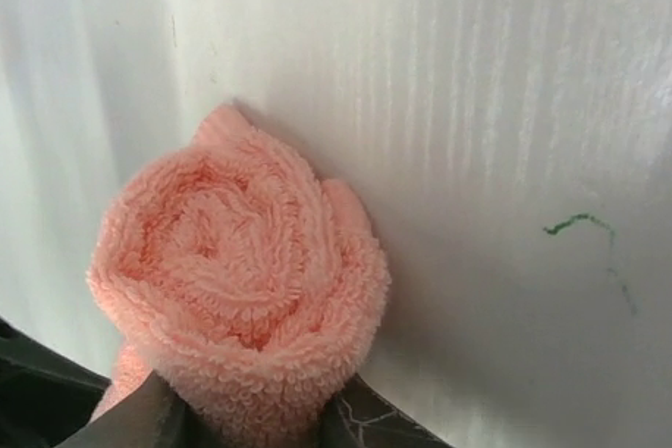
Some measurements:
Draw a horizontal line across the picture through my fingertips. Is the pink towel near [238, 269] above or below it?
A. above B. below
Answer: A
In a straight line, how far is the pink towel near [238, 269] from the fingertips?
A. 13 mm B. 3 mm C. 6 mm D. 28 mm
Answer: D
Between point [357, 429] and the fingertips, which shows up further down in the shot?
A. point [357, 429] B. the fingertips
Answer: A
